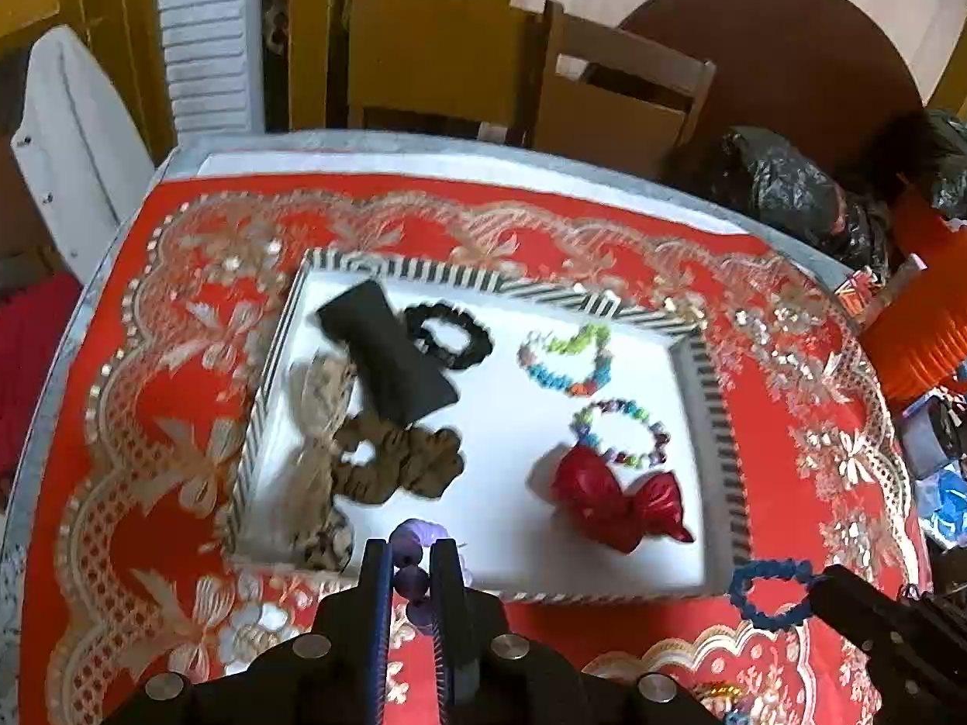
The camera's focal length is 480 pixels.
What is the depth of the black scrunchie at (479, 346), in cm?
35.4
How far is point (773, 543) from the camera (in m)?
0.306
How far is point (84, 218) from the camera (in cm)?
63.1
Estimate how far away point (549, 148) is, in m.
0.791
